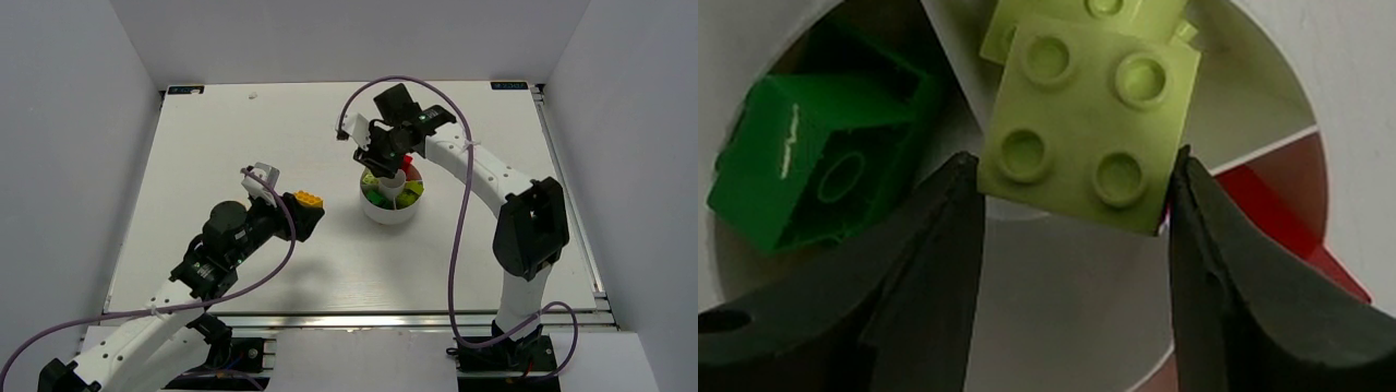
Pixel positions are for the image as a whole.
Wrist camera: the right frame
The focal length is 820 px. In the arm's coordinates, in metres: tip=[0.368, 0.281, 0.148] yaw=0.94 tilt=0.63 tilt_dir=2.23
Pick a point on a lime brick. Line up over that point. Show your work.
Lime brick: pixel (1093, 124)
Where the gripper would land: (1076, 172)
Offset right in the image ≈ 0.001 m
Offset up in the image ≈ 0.013 m
Image right, in the arm's axes = (cos(yaw), sin(yaw)) = (cos(0.94), sin(0.94)) = (0.590, 0.808)
Image up, in the arm's axes = (-sin(yaw), cos(yaw)) = (-0.808, 0.590)
Move = offset right × image right + offset up × image up = 0.001 × (0.590, 0.808) + 0.013 × (-0.808, 0.590) = (-0.010, 0.008) m
Target = tip + move = (0.368, 0.281) + (-0.010, 0.008) = (0.358, 0.289) m
Distance to move = √((-0.010)² + 0.008²) = 0.013 m
Lined up before the move (within 0.02 m)? 0.013 < 0.02, so yes
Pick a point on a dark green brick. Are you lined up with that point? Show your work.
Dark green brick: pixel (816, 164)
Where the gripper would land: (1076, 172)
Offset right in the image ≈ -0.048 m
Offset up in the image ≈ -0.003 m
Image right, in the arm's axes = (cos(yaw), sin(yaw)) = (cos(0.94), sin(0.94)) = (0.590, 0.808)
Image up, in the arm's axes = (-sin(yaw), cos(yaw)) = (-0.808, 0.590)
Move = offset right × image right + offset up × image up = -0.048 × (0.590, 0.808) + (-0.003) × (-0.808, 0.590) = (-0.026, -0.041) m
Target = tip + move = (0.368, 0.281) + (-0.026, -0.041) = (0.342, 0.240) m
Distance to move = √((-0.026)² + (-0.041)²) = 0.049 m
Lined up (within 0.02 m)? 0.049 ≥ 0.02, so no
